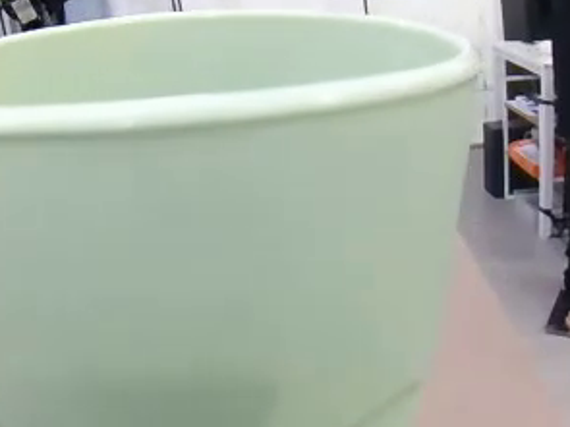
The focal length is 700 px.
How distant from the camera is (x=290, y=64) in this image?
12.3 cm

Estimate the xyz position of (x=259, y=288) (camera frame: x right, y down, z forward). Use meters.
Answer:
(-0.002, 0.007, 0.063)

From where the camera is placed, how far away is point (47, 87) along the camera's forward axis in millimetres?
114

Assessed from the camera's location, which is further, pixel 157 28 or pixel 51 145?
pixel 157 28

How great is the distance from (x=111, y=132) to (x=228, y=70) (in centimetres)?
7.4

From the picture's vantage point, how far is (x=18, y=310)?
0.06m

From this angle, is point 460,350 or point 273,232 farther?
point 460,350

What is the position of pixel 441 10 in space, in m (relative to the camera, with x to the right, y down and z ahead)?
(0.886, -1.144, 3.780)

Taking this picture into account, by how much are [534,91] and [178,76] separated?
311.0 cm

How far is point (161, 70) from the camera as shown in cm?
12.4

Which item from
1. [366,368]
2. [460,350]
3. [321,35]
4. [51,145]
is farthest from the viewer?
[460,350]

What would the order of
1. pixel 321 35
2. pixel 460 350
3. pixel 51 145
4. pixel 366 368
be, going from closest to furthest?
pixel 51 145
pixel 366 368
pixel 321 35
pixel 460 350

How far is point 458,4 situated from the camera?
377.6 centimetres

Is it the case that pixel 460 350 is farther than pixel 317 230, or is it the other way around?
pixel 460 350

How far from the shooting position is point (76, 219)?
0.06 meters

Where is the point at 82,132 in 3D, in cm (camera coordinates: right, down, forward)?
(-1.6, -0.7, 5.4)

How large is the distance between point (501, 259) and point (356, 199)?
2.68 metres

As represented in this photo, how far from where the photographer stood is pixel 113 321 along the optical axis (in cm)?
6.2

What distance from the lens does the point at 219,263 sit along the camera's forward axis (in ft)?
0.20

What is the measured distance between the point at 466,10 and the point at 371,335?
4025 mm

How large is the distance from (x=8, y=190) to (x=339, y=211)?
29mm

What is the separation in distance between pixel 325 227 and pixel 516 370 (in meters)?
0.39

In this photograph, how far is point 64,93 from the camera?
0.381ft
